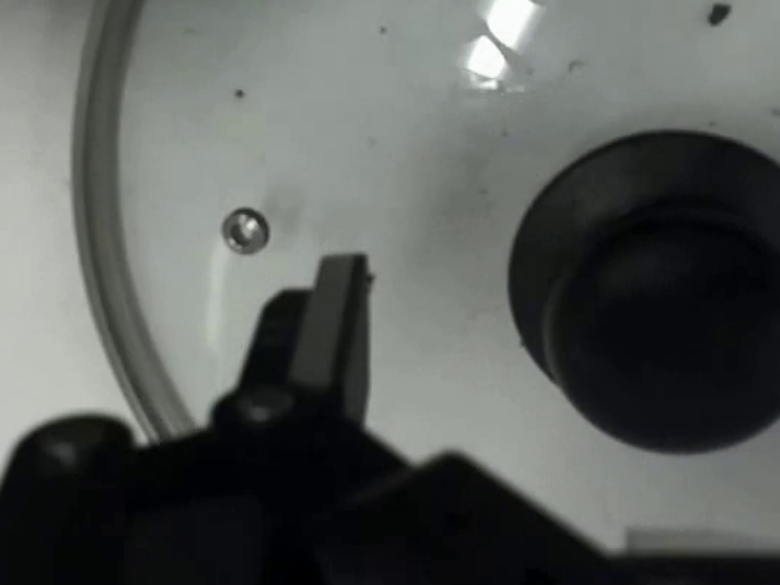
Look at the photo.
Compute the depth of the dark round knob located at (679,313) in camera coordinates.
19.4 cm
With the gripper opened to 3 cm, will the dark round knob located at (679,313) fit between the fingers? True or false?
false
